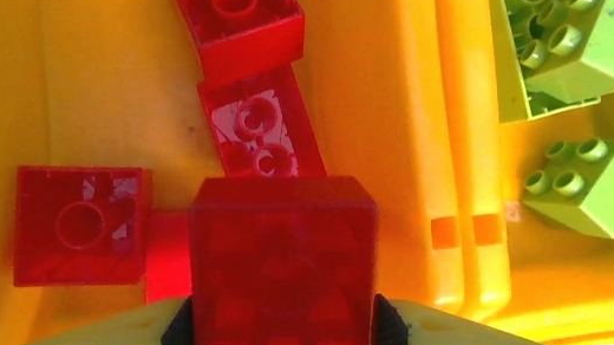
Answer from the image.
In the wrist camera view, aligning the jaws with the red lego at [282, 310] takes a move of 1 mm left and 12 mm up.
